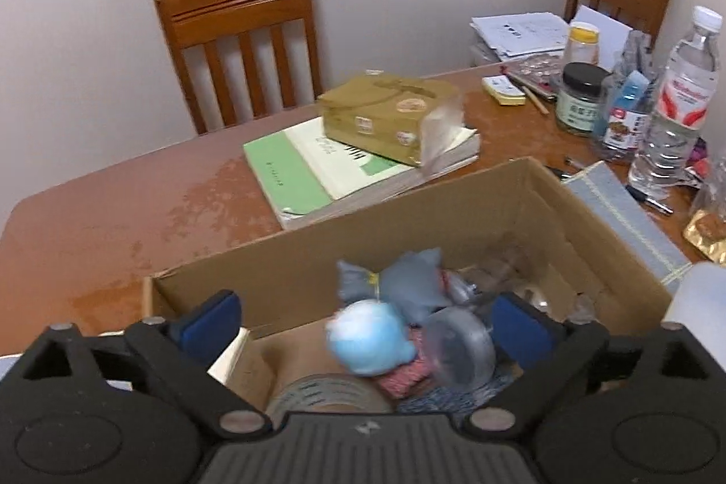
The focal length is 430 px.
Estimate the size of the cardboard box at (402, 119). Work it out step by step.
Real size ≈ 15.5 cm
Edge pixels: (320, 109), (461, 127)
Apparent size = √((461 - 320)² + (127 - 109)²) = 142 px
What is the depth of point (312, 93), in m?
1.103
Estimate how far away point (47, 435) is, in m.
0.044
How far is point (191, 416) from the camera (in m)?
0.063
